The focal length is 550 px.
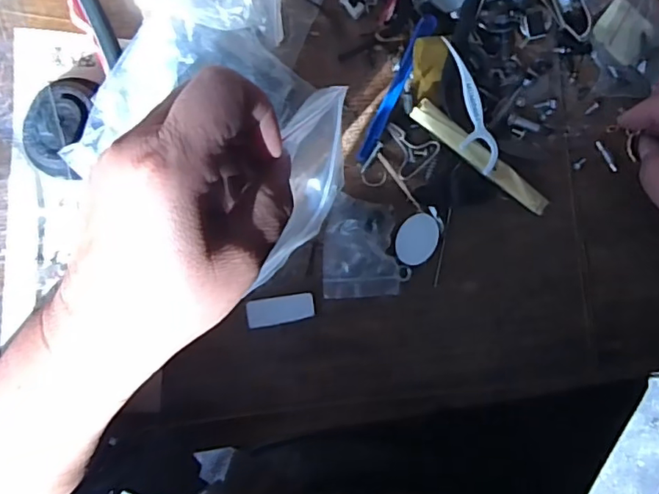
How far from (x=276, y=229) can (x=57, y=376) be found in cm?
9.7

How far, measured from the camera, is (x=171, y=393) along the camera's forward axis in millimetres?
296

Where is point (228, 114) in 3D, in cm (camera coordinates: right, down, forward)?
(-3.4, -4.6, 19.1)

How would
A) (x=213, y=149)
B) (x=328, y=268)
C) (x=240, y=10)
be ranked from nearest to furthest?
(x=213, y=149) < (x=240, y=10) < (x=328, y=268)

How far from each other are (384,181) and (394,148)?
0.019m

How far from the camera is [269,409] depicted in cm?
30.0

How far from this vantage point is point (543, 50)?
0.307m

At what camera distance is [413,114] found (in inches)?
11.40

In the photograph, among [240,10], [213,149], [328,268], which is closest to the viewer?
[213,149]

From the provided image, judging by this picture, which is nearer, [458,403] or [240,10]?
[240,10]

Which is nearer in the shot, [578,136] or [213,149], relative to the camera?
[213,149]

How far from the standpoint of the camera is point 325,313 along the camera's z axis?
29.8 centimetres

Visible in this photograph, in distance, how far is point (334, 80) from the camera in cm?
30.2

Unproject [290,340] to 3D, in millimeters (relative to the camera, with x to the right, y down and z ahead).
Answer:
(-21, 51, 300)

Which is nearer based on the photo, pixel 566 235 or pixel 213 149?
pixel 213 149

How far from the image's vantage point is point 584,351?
0.307 meters

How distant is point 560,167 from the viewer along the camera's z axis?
0.308 m

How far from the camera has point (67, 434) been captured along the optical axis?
0.219 meters

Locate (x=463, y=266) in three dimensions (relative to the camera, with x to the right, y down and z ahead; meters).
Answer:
(0.077, 0.011, 0.307)

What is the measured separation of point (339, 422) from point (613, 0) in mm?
283

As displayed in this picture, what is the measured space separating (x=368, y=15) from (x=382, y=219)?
4.46 inches

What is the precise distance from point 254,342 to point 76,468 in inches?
4.00

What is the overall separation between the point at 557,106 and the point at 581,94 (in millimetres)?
16
